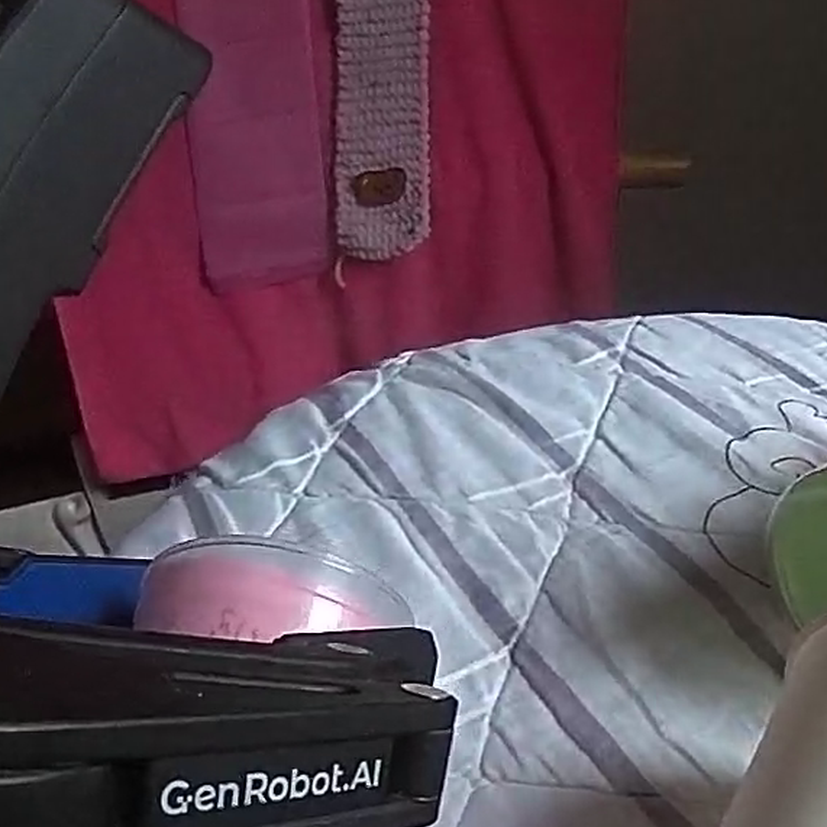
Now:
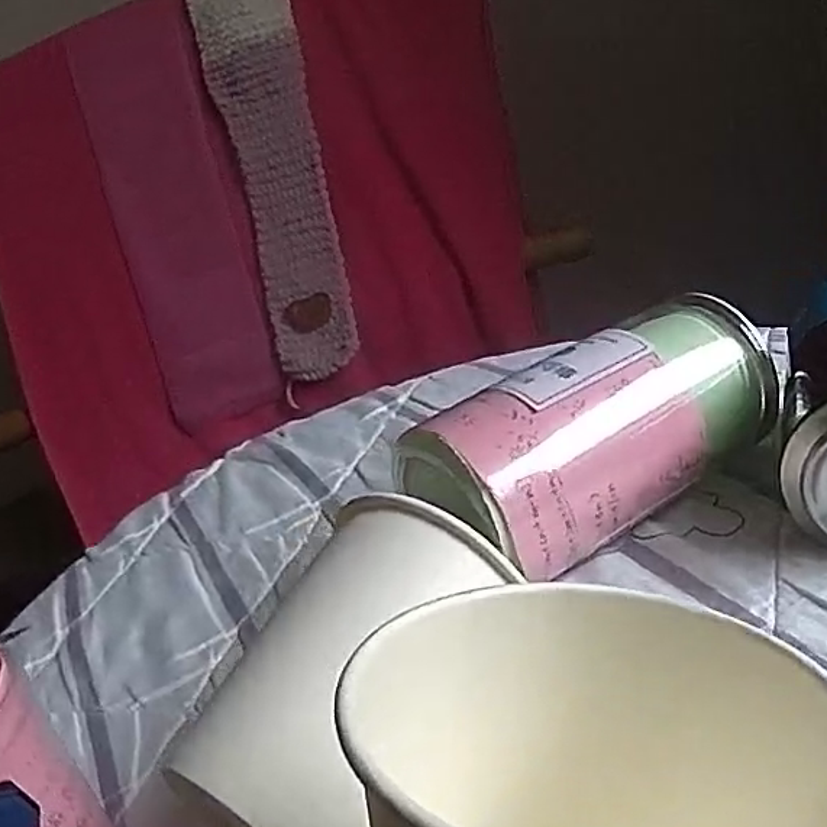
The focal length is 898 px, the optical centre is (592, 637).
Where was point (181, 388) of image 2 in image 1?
[217, 242]
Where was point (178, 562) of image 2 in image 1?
[377, 522]
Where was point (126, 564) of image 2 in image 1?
[286, 503]
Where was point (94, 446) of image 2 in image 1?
[108, 292]
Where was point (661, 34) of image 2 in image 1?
out of view
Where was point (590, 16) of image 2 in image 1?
out of view
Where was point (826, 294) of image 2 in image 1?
out of view
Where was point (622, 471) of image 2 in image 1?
out of view
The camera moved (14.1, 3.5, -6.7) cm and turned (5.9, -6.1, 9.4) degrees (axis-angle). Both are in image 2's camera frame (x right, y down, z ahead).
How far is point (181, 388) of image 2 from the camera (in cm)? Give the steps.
Match in image 1: (217, 242)
Lens distortion: too large to triangulate
Depth by eye ~ 102.7 cm
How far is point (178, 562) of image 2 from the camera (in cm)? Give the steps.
Match in image 1: (377, 522)
Lens distortion: too large to triangulate
Depth by eye ~ 37.2 cm
